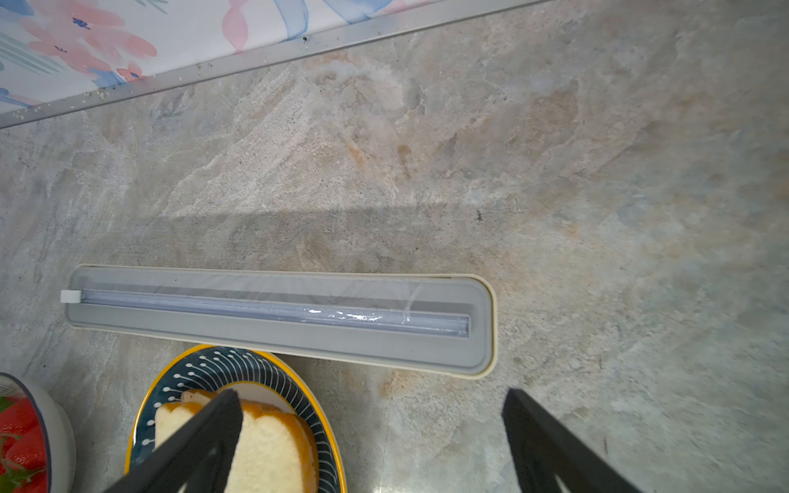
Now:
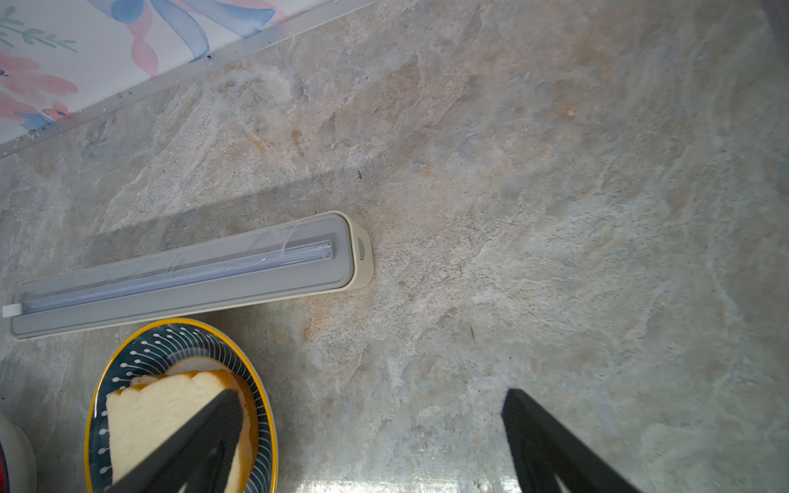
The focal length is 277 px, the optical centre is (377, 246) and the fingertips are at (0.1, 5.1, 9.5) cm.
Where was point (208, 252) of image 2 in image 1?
[303, 287]
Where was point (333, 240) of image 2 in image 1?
[471, 314]
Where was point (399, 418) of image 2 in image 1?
out of view
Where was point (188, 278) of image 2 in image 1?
[275, 314]
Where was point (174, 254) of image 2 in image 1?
[261, 278]
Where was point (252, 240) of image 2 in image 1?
[360, 286]
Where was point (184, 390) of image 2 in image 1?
[246, 430]
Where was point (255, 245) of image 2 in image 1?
[364, 292]
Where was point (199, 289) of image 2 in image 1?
[287, 329]
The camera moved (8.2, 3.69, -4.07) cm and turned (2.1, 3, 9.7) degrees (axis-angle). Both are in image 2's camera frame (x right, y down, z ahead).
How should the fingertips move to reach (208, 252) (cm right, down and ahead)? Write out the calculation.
Match in image 1: (303, 287)
Lens distortion: small
With the camera's turn undone = (303, 287) rotated by (-2.1, -3, -9.7) degrees = (296, 312)
Shift in x = 296 − 208 = 88 px
Pixels from centre = 296 − 377 = -81 px
Depth = (focal length × move right − pixels from centre × move ahead) ÷ shift = (277 × 8.2 − (-81) × (-4.07)) ÷ 88 = (2271.4 − 329.67) ÷ 88 = 1941.73 ÷ 88 = 22.1 cm
Right of the camera = (x − centre x) × depth ÷ focal length = (208 − 377) × 22.1 ÷ 277 = -13.5 cm
Down from the camera = (y − centre y) × depth ÷ focal length = (252 − 246) × 22.1 ÷ 277 = 0.5 cm
Offset = (right, down, depth) − fingertips = (-13.5, 0.5, 22.1) − (0.1, 5.1, 9.5) = (-13.6, -4.6, 12.6) cm
Between the fingers? no
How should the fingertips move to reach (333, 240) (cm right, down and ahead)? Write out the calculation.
Match in image 1: (471, 314)
Lens distortion: small
With the camera's turn undone = (471, 314) rotated by (-2.1, -3, -9.7) degrees = (467, 308)
Shift in x = 467 − 333 = 134 px
Pixels from centre = 467 − 377 = 90 px
Depth = (focal length × move right − pixels from centre × move ahead) ÷ shift = (277 × 8.2 − 90 × (-4.07)) ÷ 134 = (2271.4 − (-366.3)) ÷ 134 = 2637.7 ÷ 134 = 19.7 cm
Right of the camera = (x − centre x) × depth ÷ focal length = (333 − 377) × 19.7 ÷ 277 = -3.1 cm
Down from the camera = (y − centre y) × depth ÷ focal length = (240 − 246) × 19.7 ÷ 277 = -0.4 cm
Offset = (right, down, depth) − fingertips = (-3.1, -0.4, 19.7) − (0.1, 5.1, 9.5) = (-3.2, -5.5, 10.2) cm
Between the fingers? no
